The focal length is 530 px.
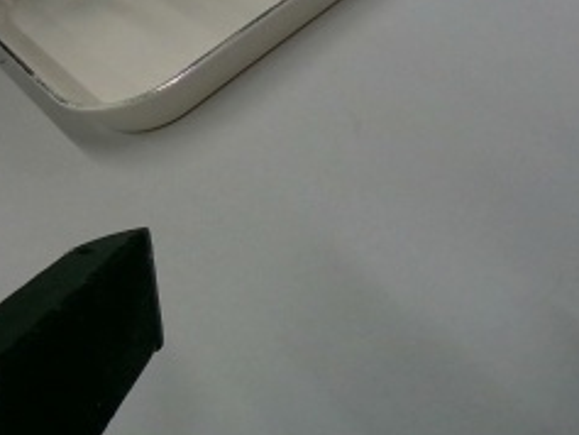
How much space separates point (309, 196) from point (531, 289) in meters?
0.066

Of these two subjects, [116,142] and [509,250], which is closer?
[509,250]

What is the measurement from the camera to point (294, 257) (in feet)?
0.474

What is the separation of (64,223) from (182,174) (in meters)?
0.038

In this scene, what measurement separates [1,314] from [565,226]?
0.392 ft

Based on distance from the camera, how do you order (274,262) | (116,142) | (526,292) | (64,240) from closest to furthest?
(526,292), (274,262), (64,240), (116,142)

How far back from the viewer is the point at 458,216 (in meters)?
0.137

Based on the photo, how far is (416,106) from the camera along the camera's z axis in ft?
0.539

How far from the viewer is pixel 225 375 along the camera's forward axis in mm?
131

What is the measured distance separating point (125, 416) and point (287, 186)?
0.238 ft

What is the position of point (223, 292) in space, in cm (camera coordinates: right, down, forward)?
(-1.7, 2.0, 14.4)

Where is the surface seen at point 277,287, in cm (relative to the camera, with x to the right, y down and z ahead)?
(-0.3, 1.8, 14.1)

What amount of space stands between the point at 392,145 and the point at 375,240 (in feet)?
0.112

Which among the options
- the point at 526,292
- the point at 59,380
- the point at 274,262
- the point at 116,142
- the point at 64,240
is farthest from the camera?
the point at 116,142

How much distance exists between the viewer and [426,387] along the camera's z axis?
11.5 centimetres

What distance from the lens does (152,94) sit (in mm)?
172

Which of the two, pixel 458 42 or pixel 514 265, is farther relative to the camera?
pixel 458 42

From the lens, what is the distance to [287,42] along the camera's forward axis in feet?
0.656

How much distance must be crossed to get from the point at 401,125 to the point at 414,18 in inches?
2.14

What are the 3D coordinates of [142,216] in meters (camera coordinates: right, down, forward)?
(-0.043, 0.000, 0.168)

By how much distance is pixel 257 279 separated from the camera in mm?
143

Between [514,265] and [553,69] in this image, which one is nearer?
[514,265]

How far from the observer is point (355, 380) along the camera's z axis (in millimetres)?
121
